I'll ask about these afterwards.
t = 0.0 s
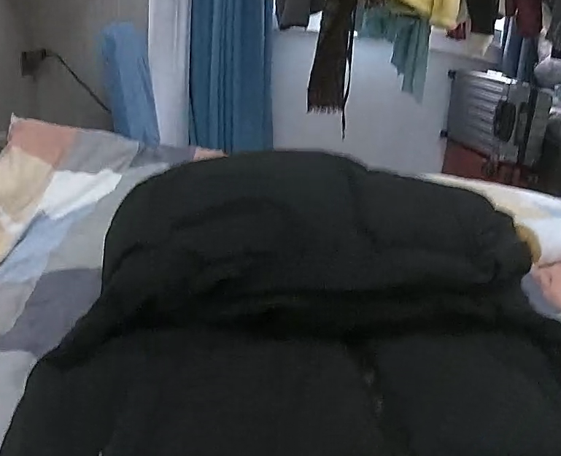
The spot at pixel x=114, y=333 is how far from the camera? 15.9 inches
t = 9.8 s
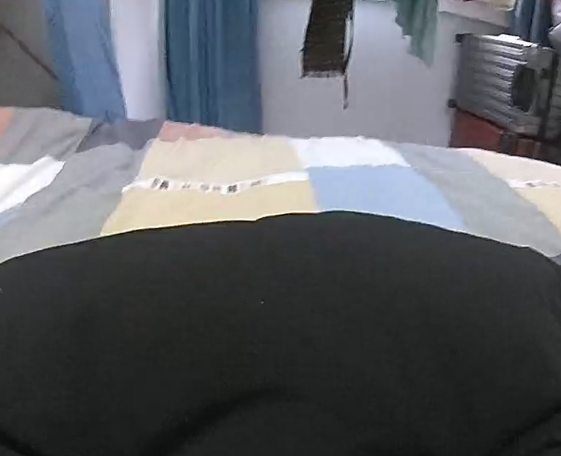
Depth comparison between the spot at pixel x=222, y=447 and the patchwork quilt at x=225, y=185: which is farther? The patchwork quilt at x=225, y=185
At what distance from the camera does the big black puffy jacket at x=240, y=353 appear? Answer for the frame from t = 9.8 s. 4.2 inches
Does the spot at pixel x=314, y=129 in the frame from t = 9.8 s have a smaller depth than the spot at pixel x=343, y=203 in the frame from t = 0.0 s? No
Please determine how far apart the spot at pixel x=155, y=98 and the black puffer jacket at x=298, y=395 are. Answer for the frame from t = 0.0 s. 56.8 inches
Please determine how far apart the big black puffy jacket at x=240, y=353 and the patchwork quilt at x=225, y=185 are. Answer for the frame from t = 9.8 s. 19.0 inches
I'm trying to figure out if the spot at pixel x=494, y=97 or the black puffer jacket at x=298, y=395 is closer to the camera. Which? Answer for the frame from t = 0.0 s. The black puffer jacket at x=298, y=395
